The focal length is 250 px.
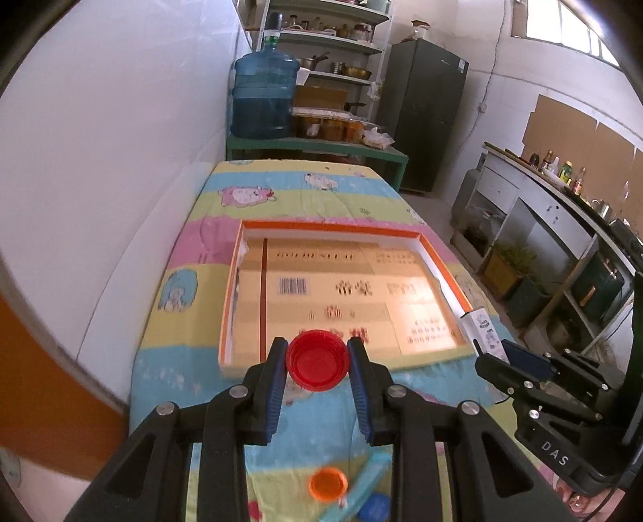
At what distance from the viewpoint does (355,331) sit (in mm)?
267

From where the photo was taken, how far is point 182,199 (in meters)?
0.38

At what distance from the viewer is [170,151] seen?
29.8 centimetres

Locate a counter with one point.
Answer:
(543, 209)

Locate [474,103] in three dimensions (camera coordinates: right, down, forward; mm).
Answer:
(1409, -1591, 1449)

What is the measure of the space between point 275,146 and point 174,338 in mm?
888

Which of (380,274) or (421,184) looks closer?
(380,274)

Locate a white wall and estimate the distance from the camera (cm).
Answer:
(121, 161), 16.7 cm

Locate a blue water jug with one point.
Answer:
(263,96)

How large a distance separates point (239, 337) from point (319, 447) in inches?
5.25

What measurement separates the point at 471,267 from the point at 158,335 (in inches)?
64.15

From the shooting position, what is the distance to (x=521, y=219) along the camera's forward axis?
1.03 meters

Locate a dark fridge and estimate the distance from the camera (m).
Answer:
[426,113], 1.579 m

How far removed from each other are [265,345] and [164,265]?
7.95 inches

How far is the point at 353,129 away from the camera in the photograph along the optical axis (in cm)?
96.2

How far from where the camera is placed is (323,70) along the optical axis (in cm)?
153.5

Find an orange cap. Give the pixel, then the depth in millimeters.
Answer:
[328, 484], 147 millimeters

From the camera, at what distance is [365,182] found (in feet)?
2.10

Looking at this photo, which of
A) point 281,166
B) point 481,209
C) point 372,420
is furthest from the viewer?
point 481,209

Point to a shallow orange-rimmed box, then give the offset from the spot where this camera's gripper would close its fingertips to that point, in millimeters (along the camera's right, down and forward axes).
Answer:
(334, 227), offset (25, -116, 244)

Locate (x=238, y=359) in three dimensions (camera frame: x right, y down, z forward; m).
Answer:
(-0.077, 0.077, 0.223)

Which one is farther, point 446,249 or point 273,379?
point 446,249

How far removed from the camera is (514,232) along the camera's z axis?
3.593 ft
